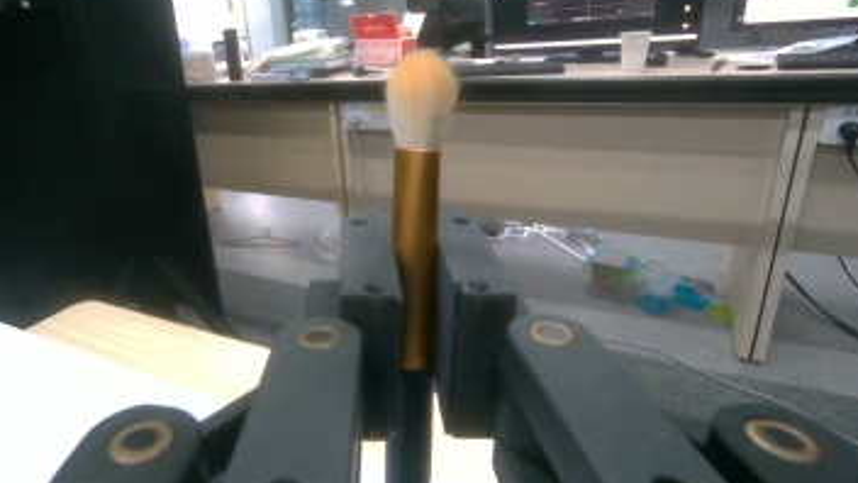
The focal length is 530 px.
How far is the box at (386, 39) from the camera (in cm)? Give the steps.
Real size ~ 21.2 cm
Opposite edges: (354, 39), (415, 39)
Apparent size = 415 - 354 = 61 px
Distance = focal length * real size / apparent size = 530 * 21.2 / 61 = 184.2 cm
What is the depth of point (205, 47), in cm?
188.0
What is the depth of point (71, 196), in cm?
136.4
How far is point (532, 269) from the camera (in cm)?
187.2
